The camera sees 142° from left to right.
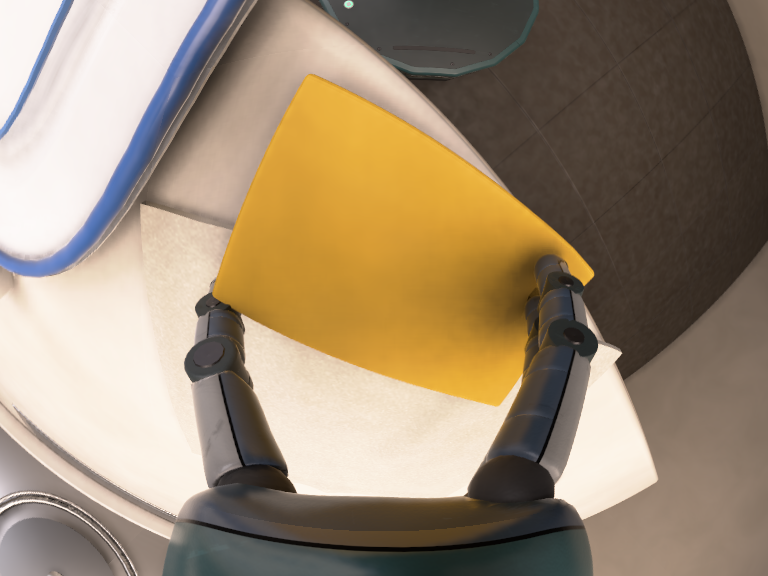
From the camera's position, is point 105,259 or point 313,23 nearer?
point 313,23

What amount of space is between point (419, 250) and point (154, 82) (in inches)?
4.49

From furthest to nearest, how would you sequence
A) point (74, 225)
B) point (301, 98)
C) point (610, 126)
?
point (610, 126)
point (74, 225)
point (301, 98)

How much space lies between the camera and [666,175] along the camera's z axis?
2.847ft

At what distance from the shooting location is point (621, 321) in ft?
4.33

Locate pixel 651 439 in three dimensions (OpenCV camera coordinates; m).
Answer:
(1.643, 0.931, 1.234)

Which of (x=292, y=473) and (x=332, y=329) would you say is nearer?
(x=332, y=329)

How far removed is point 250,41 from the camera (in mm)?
81

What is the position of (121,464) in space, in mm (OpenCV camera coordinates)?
(-519, 349, 384)

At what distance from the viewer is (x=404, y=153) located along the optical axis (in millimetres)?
80

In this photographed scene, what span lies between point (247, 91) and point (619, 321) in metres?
1.81

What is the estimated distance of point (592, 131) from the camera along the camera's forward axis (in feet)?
2.69

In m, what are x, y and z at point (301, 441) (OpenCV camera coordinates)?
(-0.066, 0.123, 0.223)

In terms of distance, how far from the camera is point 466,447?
227 mm

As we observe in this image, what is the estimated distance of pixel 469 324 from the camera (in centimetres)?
11.0

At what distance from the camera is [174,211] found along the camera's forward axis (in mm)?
115

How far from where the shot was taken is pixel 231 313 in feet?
0.32

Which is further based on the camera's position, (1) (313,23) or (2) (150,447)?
(2) (150,447)

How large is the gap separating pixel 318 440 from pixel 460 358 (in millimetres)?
161

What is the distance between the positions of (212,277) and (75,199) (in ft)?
0.29

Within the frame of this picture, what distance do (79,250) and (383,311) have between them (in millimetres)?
150

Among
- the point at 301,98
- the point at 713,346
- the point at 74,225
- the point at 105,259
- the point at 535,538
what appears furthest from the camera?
the point at 713,346

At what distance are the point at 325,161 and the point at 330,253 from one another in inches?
1.07
